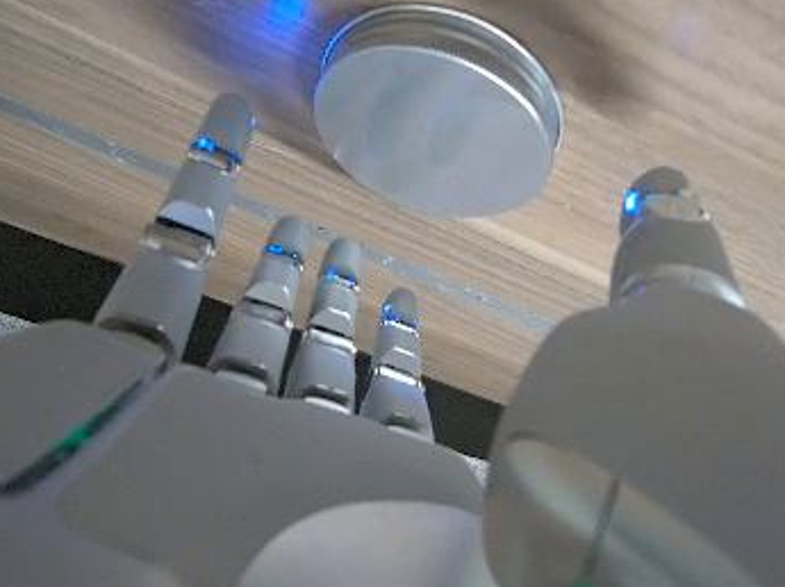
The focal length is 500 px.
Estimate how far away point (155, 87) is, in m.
0.208
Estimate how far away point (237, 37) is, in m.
0.170
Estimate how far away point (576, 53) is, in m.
0.140
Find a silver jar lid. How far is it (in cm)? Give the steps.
Location: (410, 69)
Endpoints: (318, 80), (559, 140)
Size in pixels = √((559 − 318)² + (140 − 80)²) = 248 px
Real size ≈ 7.6 cm
Distance from the camera = focal length × real size / size in pixels = 500 × 7.6 / 248 = 15.3 cm
